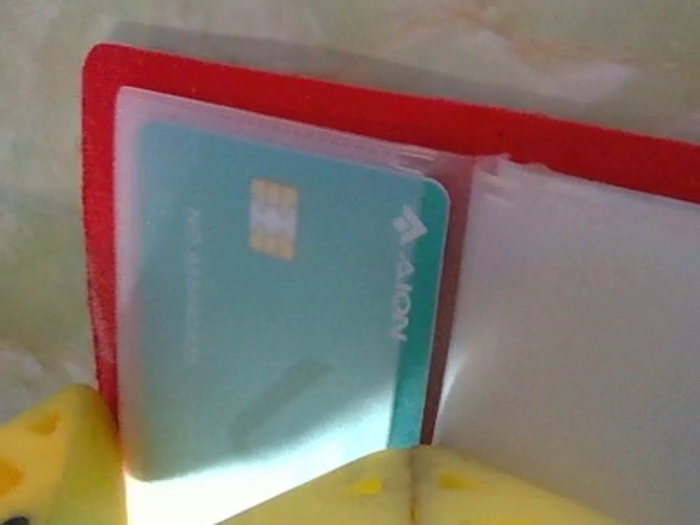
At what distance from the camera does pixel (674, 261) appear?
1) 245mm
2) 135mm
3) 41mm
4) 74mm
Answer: 4
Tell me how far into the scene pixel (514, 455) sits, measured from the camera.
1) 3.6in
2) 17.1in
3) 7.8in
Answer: 1
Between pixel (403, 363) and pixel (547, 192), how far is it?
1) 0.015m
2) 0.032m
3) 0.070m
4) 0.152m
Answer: 2
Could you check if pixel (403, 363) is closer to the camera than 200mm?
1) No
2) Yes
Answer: 2
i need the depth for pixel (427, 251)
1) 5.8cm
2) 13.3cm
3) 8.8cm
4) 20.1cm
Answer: 3
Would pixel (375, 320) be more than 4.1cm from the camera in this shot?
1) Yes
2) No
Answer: 1
